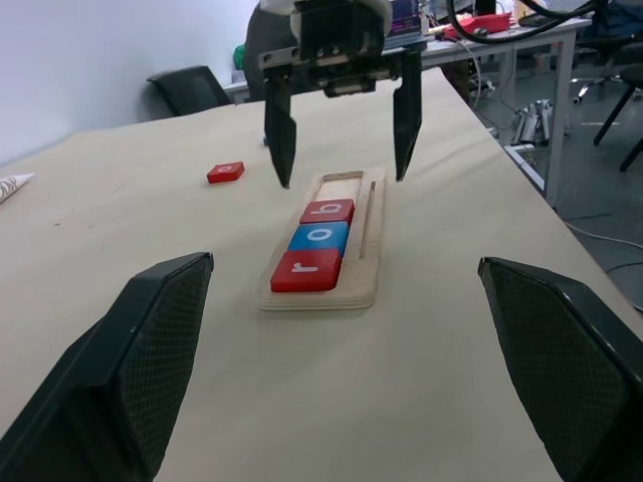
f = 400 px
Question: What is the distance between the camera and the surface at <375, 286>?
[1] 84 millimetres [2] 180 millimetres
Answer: 2

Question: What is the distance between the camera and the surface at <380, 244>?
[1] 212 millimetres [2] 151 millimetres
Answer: 1

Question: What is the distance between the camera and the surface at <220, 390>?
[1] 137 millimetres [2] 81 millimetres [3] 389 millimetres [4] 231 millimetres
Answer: 1

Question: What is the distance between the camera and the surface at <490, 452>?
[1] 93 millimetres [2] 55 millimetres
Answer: 1

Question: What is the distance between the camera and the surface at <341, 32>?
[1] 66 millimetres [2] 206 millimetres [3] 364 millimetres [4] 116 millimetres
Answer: 2

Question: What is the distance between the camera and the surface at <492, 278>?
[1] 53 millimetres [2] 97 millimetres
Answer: 2

